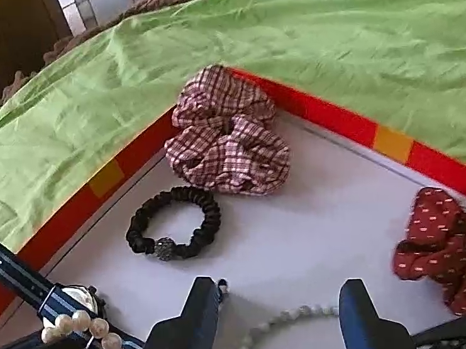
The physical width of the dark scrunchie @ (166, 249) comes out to 60 millimeters.
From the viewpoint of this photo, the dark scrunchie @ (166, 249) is 212 millimeters away.
